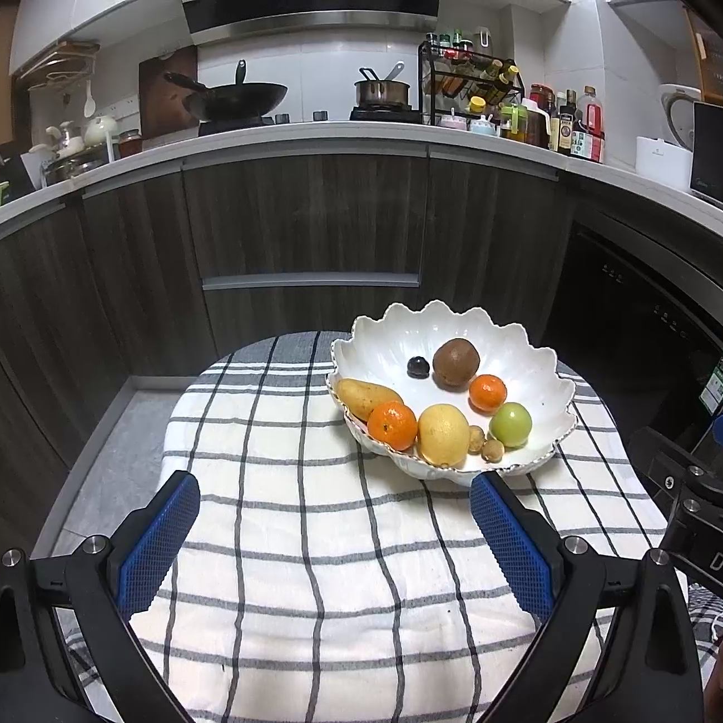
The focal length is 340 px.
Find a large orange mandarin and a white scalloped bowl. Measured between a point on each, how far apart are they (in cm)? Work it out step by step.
Large orange mandarin: at (392, 425), depth ≈ 30.7 cm
White scalloped bowl: at (377, 352), depth ≈ 44.0 cm
Gap across the image ≈ 7.6 cm
Depth gap = 44.0 − 30.7 = 13.3 cm
Distance = √(gap across the image² + depth gap²) = √(7.6² + 13.3²) = 15.3 cm
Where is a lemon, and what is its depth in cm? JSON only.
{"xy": [442, 425], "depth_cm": 30.9}
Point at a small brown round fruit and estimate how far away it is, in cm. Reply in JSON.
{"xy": [457, 360], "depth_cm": 39.5}
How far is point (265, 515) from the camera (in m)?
0.297
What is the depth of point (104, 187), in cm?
67.2
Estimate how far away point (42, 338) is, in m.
0.654
